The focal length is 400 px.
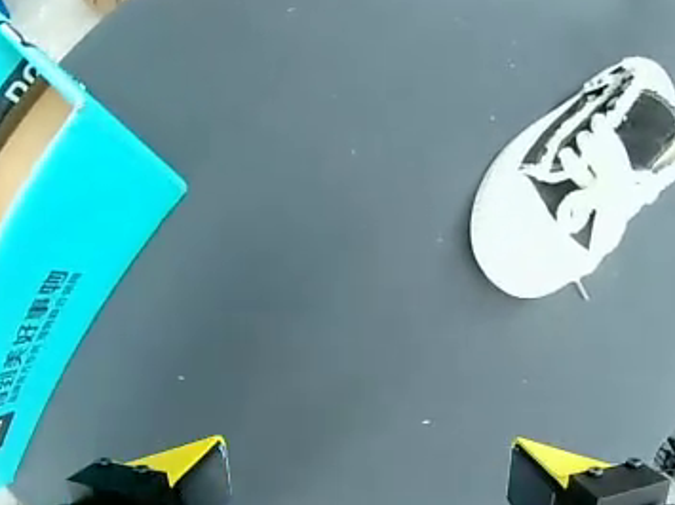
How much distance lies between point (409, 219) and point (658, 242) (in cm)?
24.0

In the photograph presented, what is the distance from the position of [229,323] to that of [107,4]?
361 mm

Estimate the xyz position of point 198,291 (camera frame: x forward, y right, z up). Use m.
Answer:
(0.277, -0.100, -0.026)

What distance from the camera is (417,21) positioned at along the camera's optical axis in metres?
0.301

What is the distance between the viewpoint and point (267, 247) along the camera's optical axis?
0.280 meters

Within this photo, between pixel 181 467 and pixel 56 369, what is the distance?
0.829 feet

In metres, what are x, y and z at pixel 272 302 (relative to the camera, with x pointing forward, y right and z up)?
(0.275, -0.045, -0.034)

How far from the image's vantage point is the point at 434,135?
28.9cm

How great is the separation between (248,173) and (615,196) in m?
0.247

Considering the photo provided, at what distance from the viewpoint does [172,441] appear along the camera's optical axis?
0.264 metres

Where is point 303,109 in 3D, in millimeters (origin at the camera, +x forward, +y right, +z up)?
(291, -27, 109)

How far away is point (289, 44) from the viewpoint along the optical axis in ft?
0.978

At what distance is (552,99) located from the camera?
0.964 ft

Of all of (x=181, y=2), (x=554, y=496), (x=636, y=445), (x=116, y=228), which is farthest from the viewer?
(x=181, y=2)

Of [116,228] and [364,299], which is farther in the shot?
[364,299]

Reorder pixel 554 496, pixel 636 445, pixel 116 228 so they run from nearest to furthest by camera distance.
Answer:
pixel 554 496
pixel 116 228
pixel 636 445

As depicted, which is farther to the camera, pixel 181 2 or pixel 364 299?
pixel 181 2

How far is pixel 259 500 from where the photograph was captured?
25.9 cm

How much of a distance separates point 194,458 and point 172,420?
21.3 cm

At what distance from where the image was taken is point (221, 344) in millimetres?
272

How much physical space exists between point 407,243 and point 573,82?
0.730 feet

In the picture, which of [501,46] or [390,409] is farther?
[501,46]

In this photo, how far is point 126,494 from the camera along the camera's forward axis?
0.060m
